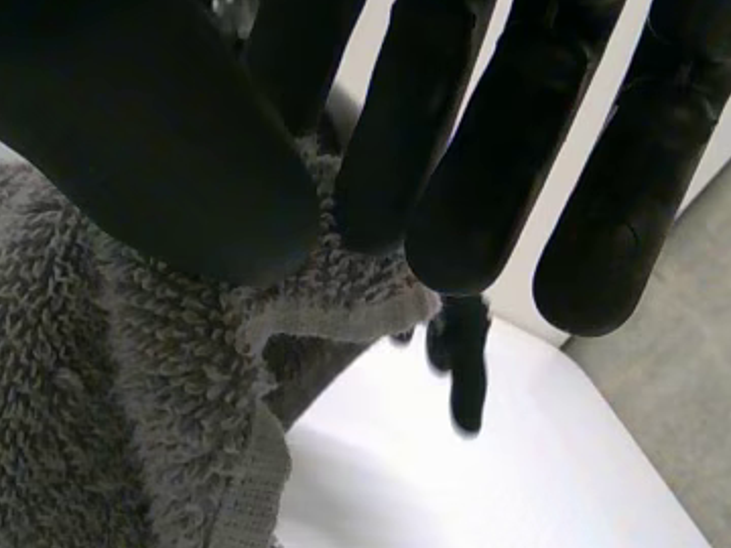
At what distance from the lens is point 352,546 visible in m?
0.40

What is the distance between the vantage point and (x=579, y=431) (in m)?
0.76

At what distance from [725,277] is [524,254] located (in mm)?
206

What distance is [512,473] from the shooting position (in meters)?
0.59

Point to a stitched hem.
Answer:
[232,544]

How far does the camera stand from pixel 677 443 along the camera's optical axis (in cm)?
80.4

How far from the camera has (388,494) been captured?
1.506ft

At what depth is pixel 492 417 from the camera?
2.152ft

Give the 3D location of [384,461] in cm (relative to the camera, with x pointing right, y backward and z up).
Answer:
(1.2, -48.7, -11.5)

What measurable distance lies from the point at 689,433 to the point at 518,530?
0.35 metres

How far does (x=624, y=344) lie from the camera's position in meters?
0.91

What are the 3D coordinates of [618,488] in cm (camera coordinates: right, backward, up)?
(22.2, -70.1, -18.9)

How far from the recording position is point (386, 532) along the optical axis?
0.43m

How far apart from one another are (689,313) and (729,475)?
18.4 centimetres
